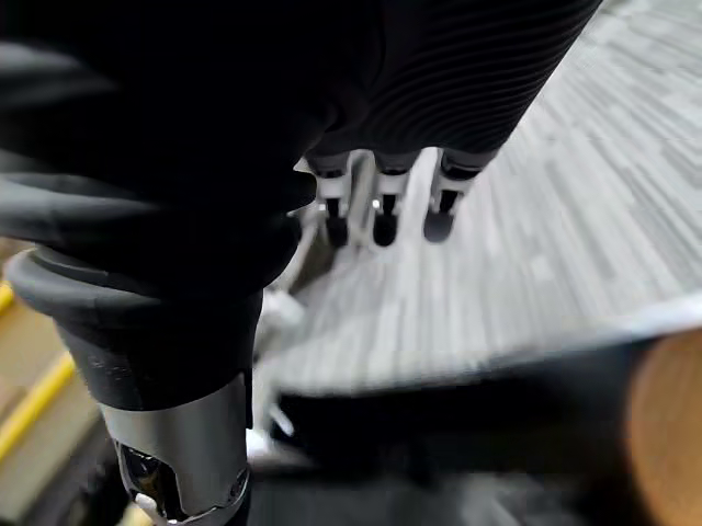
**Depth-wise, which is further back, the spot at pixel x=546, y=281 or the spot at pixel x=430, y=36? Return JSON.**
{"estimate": "spot at pixel x=546, y=281"}

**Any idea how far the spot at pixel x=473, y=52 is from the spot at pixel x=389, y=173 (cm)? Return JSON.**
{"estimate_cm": 7.0}

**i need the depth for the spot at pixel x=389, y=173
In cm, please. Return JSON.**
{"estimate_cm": 12.3}

